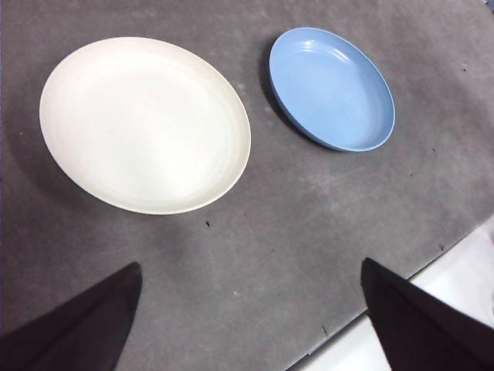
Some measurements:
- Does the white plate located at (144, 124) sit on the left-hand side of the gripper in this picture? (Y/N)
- Y
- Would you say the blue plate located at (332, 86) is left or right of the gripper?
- The answer is right.
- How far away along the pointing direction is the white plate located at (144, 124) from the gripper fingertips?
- About 10.2 in.
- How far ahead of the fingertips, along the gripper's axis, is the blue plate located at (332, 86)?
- 16.5 in more.
